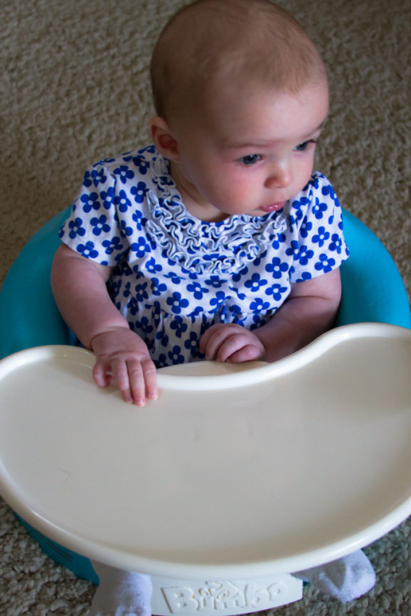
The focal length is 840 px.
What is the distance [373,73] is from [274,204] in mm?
716

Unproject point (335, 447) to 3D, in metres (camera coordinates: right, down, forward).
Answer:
(0.10, 0.11, 0.66)

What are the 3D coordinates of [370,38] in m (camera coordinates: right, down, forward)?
(0.27, -0.44, 1.39)

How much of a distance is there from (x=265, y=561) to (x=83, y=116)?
0.85 meters

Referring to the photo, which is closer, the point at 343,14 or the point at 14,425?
the point at 14,425

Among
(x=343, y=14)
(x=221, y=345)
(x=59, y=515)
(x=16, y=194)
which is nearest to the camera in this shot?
(x=59, y=515)

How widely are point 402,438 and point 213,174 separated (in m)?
0.26

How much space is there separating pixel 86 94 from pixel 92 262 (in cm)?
54

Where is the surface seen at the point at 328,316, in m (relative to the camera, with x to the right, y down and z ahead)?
(0.13, 0.01, 0.86)

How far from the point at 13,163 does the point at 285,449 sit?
0.72 meters

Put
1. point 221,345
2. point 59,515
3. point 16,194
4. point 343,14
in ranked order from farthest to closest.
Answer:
point 343,14, point 16,194, point 221,345, point 59,515

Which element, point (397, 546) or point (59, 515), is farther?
point (397, 546)

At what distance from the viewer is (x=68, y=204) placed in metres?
1.17

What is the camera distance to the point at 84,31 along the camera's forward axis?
138 centimetres

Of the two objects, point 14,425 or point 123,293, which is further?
point 123,293

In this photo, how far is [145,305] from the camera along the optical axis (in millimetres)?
837

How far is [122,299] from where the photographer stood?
2.78ft

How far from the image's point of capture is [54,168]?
47.3 inches

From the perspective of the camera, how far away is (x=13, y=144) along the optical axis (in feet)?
4.03

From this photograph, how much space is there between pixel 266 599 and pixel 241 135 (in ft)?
1.39

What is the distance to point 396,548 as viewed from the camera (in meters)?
0.87

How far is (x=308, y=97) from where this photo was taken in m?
0.66

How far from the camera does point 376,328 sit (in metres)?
0.75
